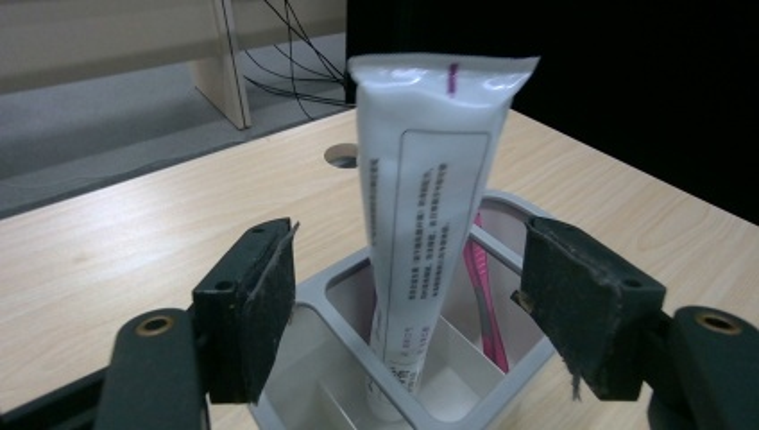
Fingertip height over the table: 0.154 metres.
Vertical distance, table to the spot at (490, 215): 0.104 metres.
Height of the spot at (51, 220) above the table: 0.000 metres.
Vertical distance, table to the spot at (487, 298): 0.073 metres.
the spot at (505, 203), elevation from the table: 0.112 metres.
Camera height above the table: 0.234 metres.
